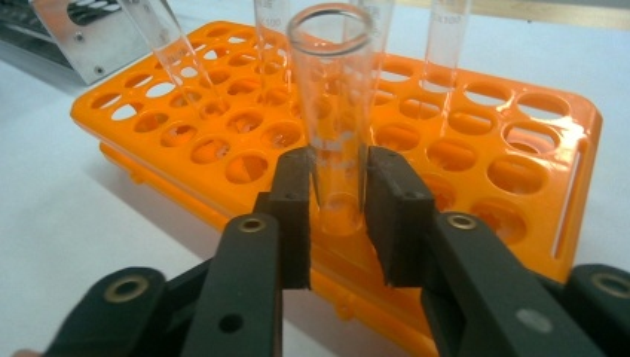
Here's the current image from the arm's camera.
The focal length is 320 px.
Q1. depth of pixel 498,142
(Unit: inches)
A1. 5.0 inches

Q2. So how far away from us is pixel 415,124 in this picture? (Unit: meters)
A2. 0.138 meters

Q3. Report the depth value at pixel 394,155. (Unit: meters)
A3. 0.096 meters

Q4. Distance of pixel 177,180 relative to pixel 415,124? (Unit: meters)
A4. 0.104 meters

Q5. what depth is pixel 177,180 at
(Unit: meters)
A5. 0.137 meters

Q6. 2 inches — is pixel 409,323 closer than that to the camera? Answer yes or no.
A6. No

